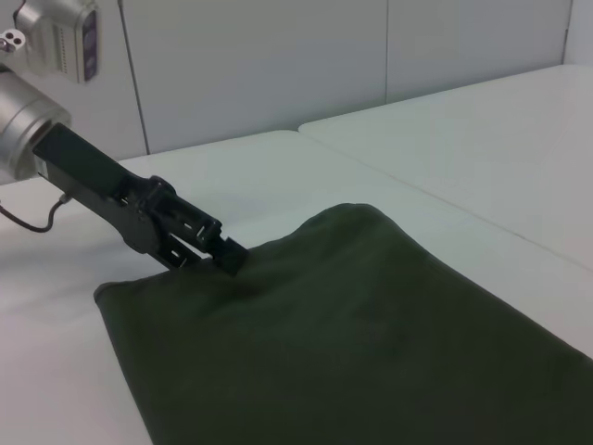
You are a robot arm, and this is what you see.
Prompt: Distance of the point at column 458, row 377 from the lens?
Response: 32.3 cm

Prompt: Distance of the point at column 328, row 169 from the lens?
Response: 64.7 cm

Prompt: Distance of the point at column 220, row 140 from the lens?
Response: 78.0 cm

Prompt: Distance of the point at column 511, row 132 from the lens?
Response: 72.2 cm

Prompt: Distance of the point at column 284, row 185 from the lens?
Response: 61.2 cm

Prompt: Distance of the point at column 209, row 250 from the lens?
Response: 42.3 cm

